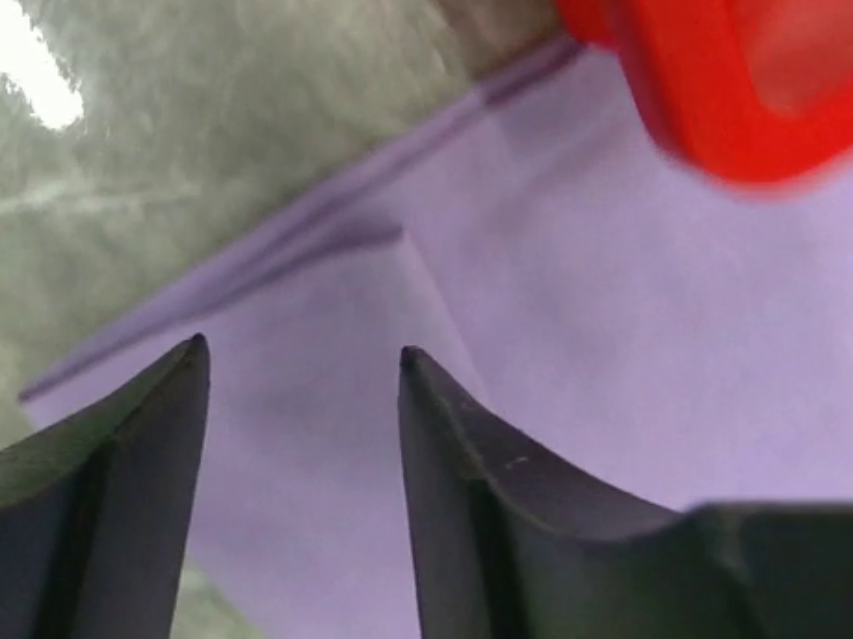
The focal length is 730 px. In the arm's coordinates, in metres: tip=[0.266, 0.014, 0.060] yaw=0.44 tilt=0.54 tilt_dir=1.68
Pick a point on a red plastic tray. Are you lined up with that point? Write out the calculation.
Red plastic tray: pixel (770, 41)
Spot straight below the gripper: (275, 270)
Offset right in the image ≈ 0.098 m
Offset up in the image ≈ 0.061 m
Image right, in the arm's axes = (cos(yaw), sin(yaw)) = (cos(0.44), sin(0.44)) = (0.905, 0.426)
Image up, in the arm's axes = (-sin(yaw), cos(yaw)) = (-0.426, 0.905)
Move = offset right × image right + offset up × image up = 0.098 × (0.905, 0.426) + 0.061 × (-0.426, 0.905) = (0.063, 0.097) m
Goal = tip + move = (0.266, 0.014) + (0.063, 0.097) = (0.329, 0.111) m
Length of the move = √(0.063² + 0.097²) = 0.116 m
Lined up (within 0.02 m)? 0.116 ≥ 0.02, so no
